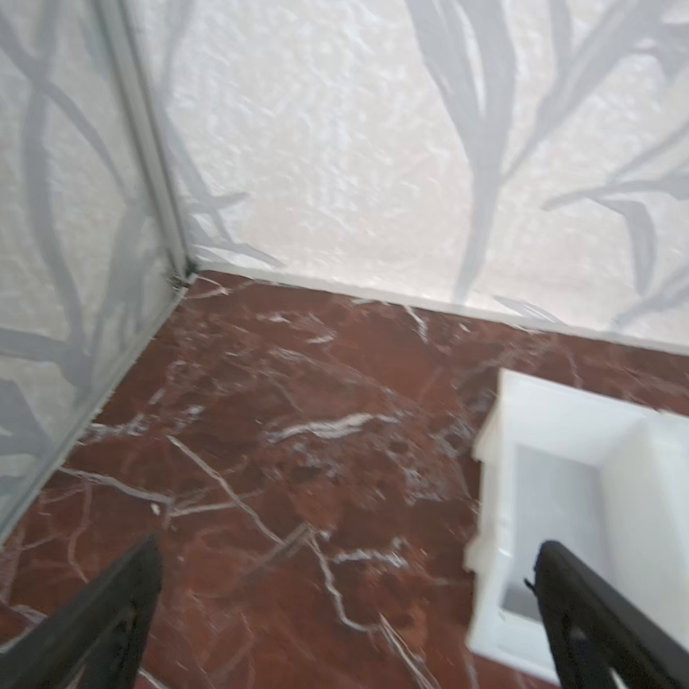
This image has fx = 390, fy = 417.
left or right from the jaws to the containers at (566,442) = right
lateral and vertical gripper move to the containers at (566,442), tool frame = 200 mm to the right; 143 mm down
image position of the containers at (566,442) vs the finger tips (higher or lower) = higher
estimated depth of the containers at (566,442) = 347 mm
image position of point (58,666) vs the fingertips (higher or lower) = lower
